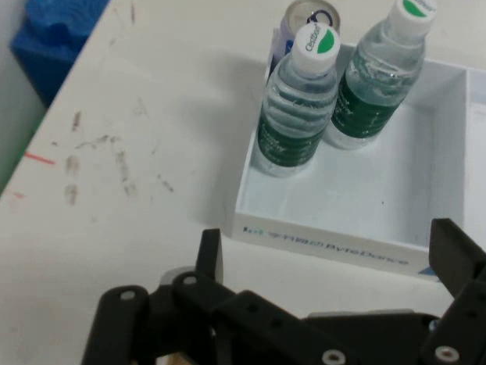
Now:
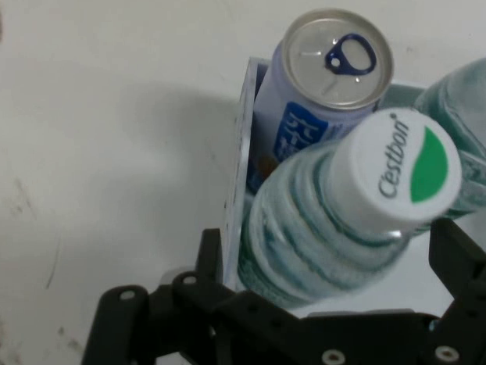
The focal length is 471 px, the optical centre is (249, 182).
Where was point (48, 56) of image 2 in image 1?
[158, 32]
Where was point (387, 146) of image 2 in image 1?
[311, 34]
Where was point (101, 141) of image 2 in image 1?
[185, 81]
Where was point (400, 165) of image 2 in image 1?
[315, 40]
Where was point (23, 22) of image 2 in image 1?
[144, 12]
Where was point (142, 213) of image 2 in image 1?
[206, 122]
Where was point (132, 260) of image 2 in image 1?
[198, 146]
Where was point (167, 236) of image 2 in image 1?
[219, 136]
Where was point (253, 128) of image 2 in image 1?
[272, 62]
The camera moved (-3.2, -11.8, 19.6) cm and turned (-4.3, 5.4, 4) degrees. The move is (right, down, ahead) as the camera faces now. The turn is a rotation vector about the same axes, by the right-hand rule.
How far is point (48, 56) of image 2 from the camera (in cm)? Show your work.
Same point in image 1: (158, 32)
Lens distortion: small
Without the rotation = (158, 32) rotated by (4.3, -5.4, -4) degrees = (96, -3)
Parallax in y = -3 - 56 = -59 px
Pixels from centre = -3 - 182 = -185 px
Depth = (focal length * move down - pixels from centre * move ahead) / parallax = (471 * (-11.8) - (-185) * 19.6) / (-59) = (-5557.8 - (-3626)) / (-59) = -1931.8 / (-59) = 32.7 cm
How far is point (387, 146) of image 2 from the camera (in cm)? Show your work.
Same point in image 1: (311, 34)
Lens distortion: small
Without the rotation = (311, 34) rotated by (4.3, -5.4, -4) degrees = (255, -7)
Parallax in y = -7 - 146 = -153 px
Pixels from centre = -7 - 182 = -189 px
Depth = (focal length * move down - pixels from centre * move ahead) / parallax = (471 * (-11.8) - (-189) * 19.6) / (-153) = (-5557.8 - (-3704.4)) / (-153) = -1853.4 / (-153) = 12.1 cm
